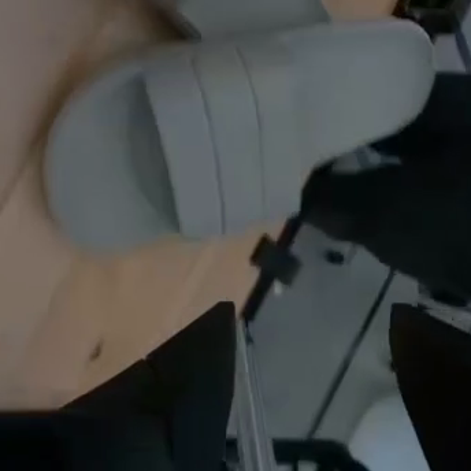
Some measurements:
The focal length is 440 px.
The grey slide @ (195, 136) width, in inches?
3.7 in
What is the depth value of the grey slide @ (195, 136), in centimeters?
21.2 cm
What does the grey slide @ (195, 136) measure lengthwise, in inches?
9.5 in
